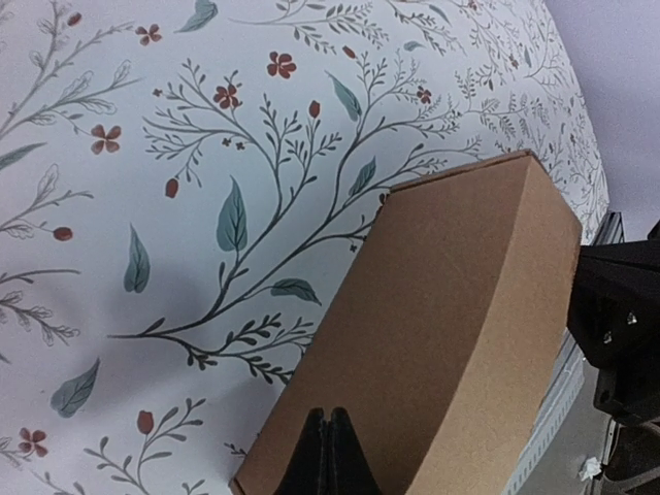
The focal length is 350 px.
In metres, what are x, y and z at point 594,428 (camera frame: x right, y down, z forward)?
(0.485, 0.337, 0.446)

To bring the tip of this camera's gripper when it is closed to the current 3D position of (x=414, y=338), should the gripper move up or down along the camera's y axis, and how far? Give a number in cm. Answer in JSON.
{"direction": "up", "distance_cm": 2.0}

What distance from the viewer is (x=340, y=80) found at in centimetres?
18.3

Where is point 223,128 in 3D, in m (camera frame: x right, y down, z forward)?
(-0.047, -0.051, 0.148)

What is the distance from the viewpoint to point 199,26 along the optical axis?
14.2 centimetres

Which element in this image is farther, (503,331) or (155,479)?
(155,479)

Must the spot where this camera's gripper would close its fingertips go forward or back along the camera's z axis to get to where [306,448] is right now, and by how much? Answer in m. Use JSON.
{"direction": "back", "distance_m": 0.022}

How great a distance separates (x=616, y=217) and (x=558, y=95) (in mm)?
314

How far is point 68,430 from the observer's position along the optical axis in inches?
4.12

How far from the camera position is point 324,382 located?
137mm

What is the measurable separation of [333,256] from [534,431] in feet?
1.043

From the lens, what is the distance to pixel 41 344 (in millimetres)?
104

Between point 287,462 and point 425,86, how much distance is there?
234 millimetres

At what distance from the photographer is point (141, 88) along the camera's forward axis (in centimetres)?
12.9

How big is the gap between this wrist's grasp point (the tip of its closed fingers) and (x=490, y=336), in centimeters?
5.4

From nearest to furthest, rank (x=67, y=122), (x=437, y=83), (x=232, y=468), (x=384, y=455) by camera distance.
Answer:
1. (x=384, y=455)
2. (x=67, y=122)
3. (x=232, y=468)
4. (x=437, y=83)

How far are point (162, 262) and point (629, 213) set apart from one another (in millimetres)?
748

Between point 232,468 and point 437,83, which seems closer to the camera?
point 232,468

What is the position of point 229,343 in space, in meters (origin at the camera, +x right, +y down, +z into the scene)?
(-0.042, 0.044, 0.146)

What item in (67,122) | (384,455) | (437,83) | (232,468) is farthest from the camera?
(437,83)

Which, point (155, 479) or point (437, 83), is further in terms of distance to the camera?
point (437, 83)

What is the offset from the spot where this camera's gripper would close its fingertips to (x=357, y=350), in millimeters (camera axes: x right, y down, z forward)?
(12, -10, 41)

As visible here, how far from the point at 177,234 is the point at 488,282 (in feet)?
0.389

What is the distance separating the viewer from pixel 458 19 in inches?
10.00

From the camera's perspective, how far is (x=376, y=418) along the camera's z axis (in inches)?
4.00

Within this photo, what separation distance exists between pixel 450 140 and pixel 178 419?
0.764 ft

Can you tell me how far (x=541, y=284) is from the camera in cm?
11.2
